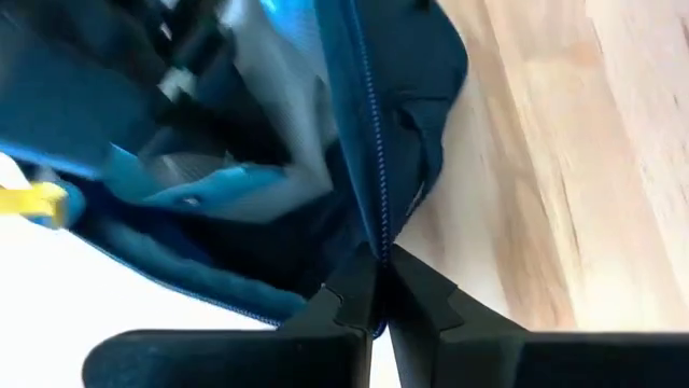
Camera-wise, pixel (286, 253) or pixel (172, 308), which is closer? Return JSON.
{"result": "pixel (286, 253)"}

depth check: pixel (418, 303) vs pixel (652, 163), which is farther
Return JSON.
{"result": "pixel (652, 163)"}

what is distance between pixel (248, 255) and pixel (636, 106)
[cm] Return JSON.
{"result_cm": 21.2}

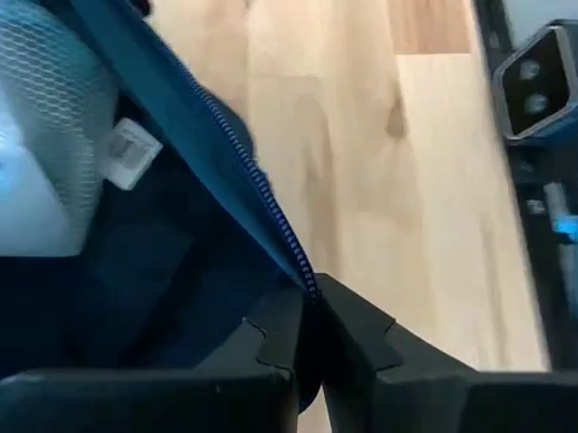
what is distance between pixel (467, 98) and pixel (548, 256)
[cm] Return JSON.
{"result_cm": 9.8}

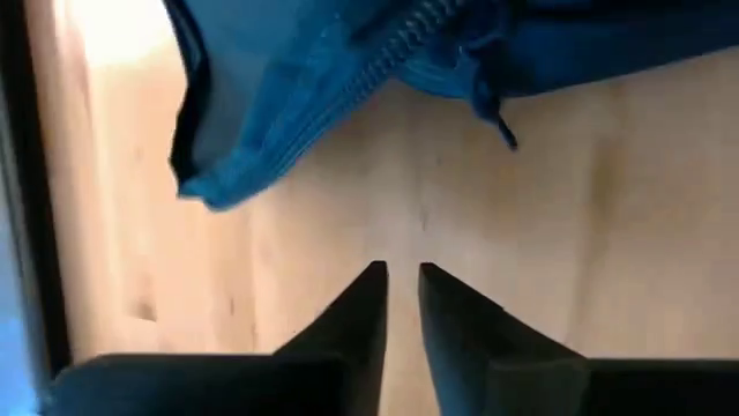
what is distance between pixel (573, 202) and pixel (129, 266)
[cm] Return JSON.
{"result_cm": 29.8}

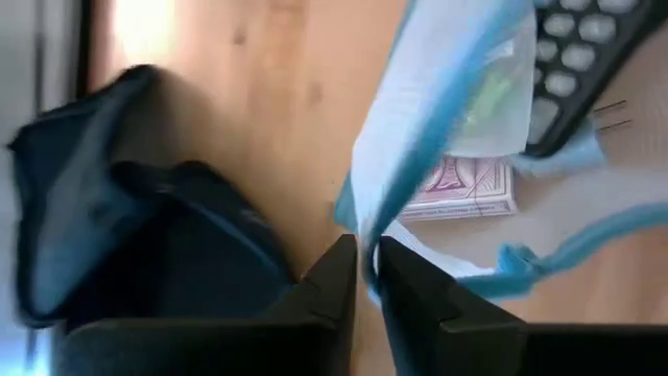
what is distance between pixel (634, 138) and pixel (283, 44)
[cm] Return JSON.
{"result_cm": 29.2}

